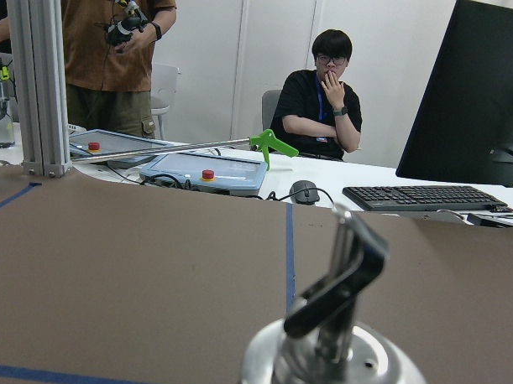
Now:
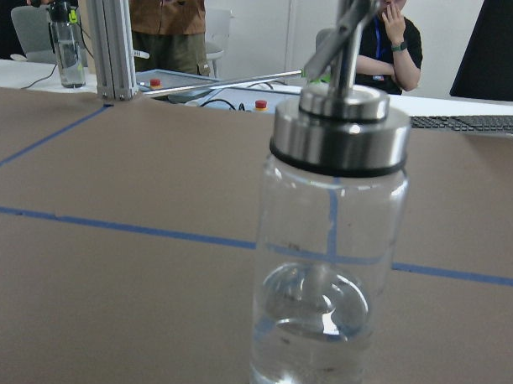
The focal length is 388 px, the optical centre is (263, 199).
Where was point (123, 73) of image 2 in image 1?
[55, 148]
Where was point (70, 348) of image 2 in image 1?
out of view
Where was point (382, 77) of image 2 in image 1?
[325, 139]
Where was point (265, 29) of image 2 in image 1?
[212, 87]
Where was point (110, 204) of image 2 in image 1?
[21, 337]
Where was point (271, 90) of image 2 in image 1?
[219, 156]
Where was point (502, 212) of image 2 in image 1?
[465, 323]
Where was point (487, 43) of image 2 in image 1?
[430, 130]
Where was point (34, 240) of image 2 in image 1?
out of view
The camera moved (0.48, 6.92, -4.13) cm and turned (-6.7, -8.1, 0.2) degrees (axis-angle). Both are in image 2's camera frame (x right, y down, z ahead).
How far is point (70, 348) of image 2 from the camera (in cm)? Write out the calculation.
In image 1: out of view, so can't triangulate
Depth ≈ 24.1 cm
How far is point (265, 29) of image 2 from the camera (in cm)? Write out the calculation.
In image 1: (212, 87)
Lens distortion: small
Without the rotation = (212, 87) rotated by (6.7, 8.1, -0.2) degrees = (266, 37)
Parallax in y = 37 - 29 = 8 px, too small to triangulate
Depth ≈ 242.5 cm
